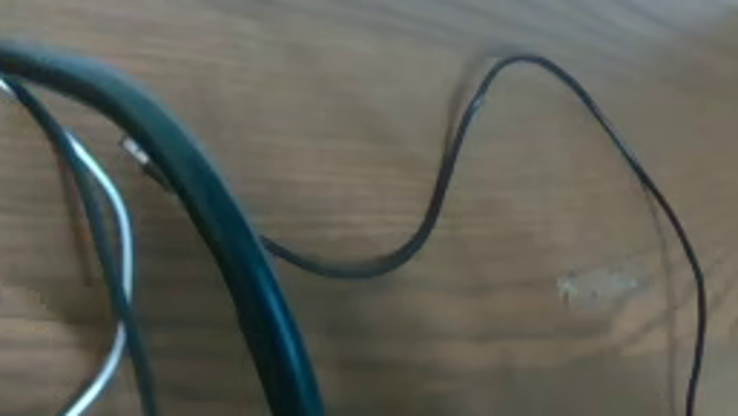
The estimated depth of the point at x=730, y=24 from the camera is 86.2 cm.
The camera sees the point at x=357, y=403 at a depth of 41.3 cm.
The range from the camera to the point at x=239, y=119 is 42.2 cm.
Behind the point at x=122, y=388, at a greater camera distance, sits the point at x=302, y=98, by 11.4 cm.
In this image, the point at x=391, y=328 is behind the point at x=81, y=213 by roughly 9.1 cm.
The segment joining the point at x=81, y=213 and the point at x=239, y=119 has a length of 9.6 cm.
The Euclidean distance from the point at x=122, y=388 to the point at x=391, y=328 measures 14.5 cm.
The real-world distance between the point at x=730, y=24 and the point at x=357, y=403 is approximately 61.4 cm.
